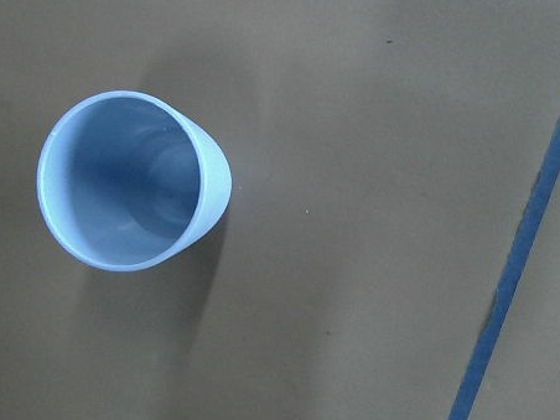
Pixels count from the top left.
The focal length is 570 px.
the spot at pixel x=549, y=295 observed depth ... 32.7 cm
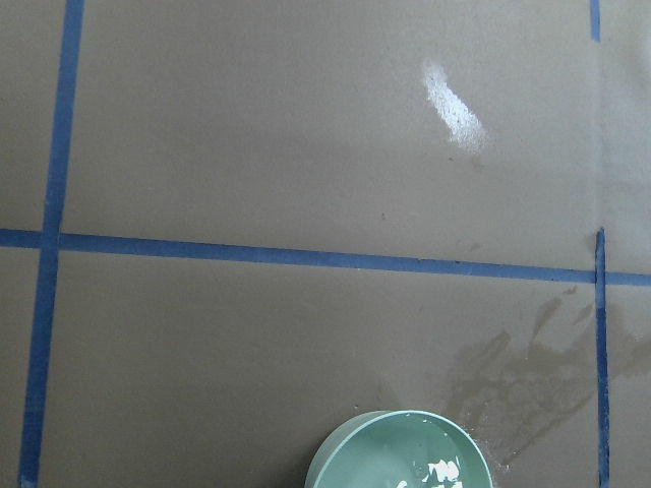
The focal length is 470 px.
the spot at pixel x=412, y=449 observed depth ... 30.9 cm
